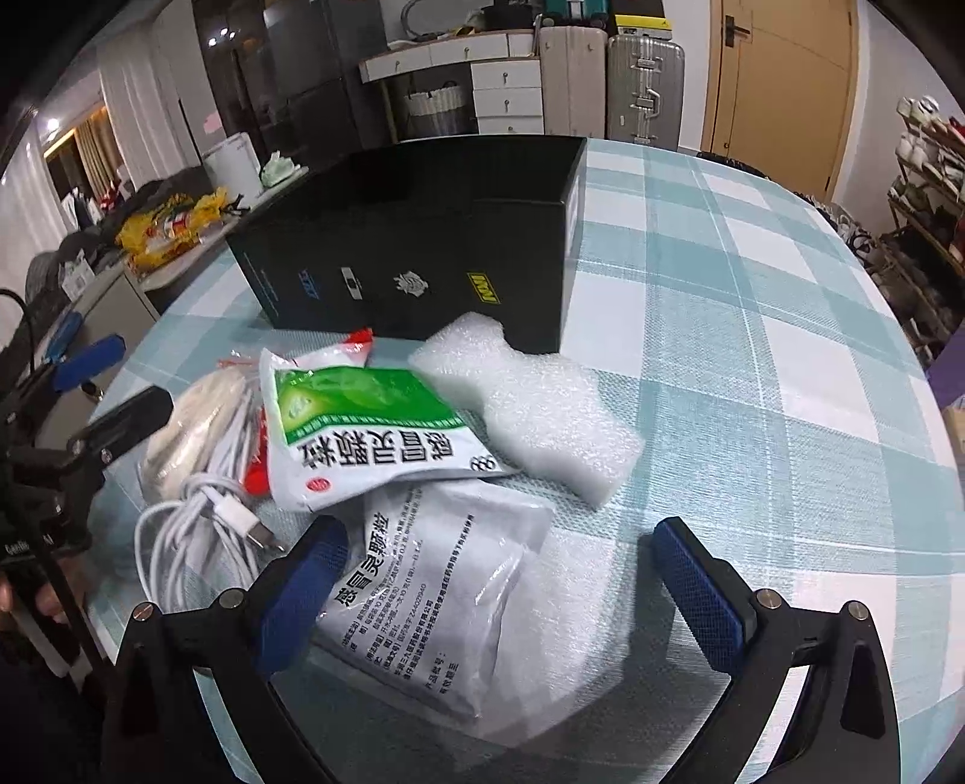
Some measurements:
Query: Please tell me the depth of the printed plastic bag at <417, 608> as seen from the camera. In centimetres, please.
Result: 10.4 centimetres
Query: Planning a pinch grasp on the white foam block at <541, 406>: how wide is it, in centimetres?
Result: 4.1 centimetres
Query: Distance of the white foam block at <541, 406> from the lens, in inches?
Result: 4.9 inches
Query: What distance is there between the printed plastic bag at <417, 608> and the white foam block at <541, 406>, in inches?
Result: 3.1 inches
